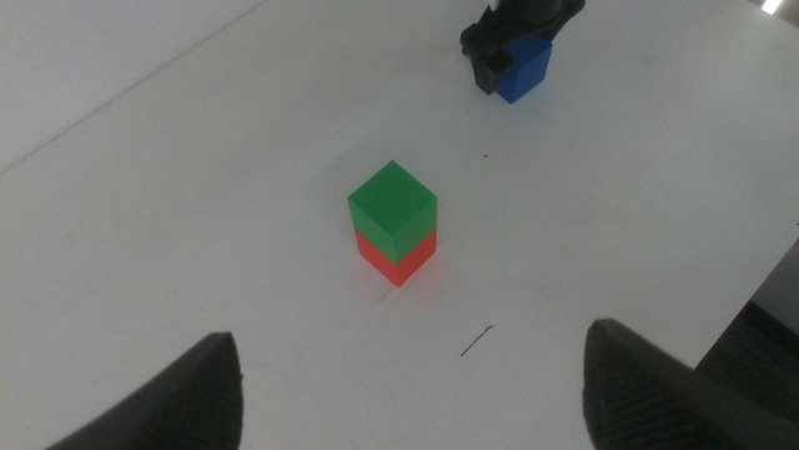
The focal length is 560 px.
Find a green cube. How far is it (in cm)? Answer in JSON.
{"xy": [392, 201], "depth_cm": 42.7}
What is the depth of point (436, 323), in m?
0.49
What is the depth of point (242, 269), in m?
0.53
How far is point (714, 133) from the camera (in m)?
0.57
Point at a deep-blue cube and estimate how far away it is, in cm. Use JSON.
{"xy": [531, 50], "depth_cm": 55.4}
